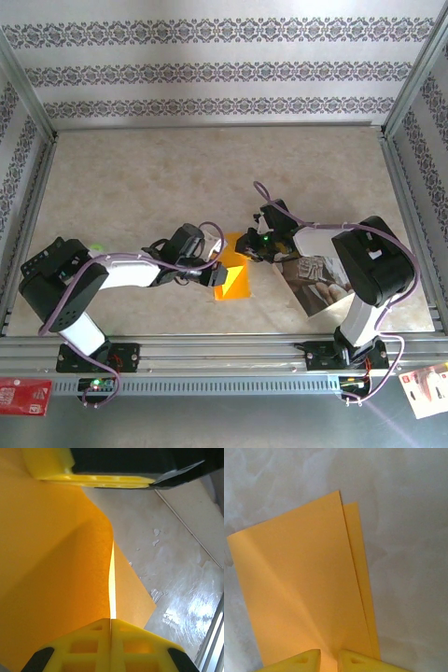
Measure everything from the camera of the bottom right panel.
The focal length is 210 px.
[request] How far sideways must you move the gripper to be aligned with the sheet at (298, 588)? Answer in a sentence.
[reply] Measured sideways from the fingers, the position of the sheet at (298, 588) is 0.015 metres left.
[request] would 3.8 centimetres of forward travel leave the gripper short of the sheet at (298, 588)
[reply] No
